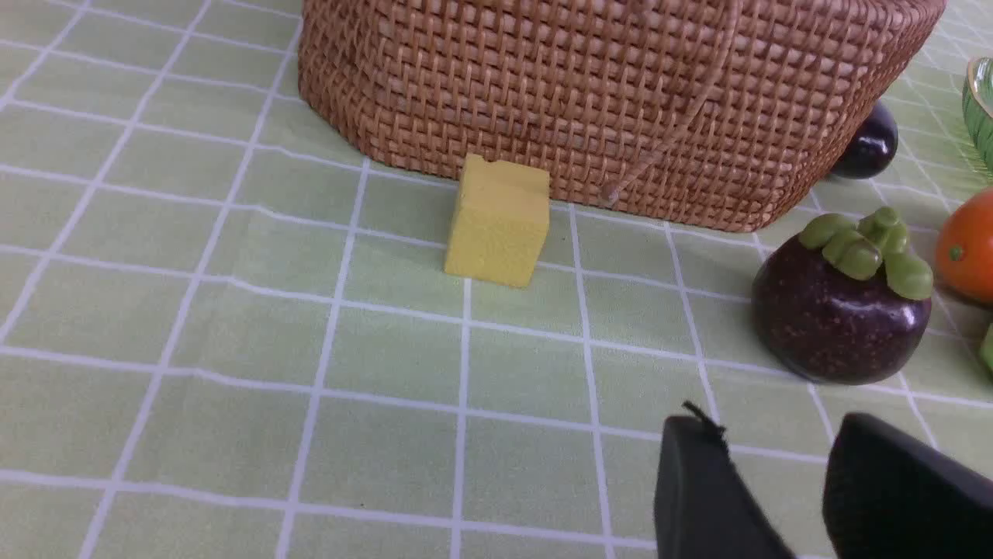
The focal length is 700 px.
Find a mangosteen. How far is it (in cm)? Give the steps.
Position in the image: (842, 310)
Opposite edges: (833, 213), (852, 385)
Size in the image = sqrt((852 - 833)^2 + (385 - 213)^2) = 173 px
Actual size ≈ 6.8 cm
Depth = focal length * actual size / size in the image = 700 * 6.8 / 173 = 27.5 cm
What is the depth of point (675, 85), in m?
0.28
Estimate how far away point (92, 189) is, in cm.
27.1
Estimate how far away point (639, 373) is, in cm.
28.1
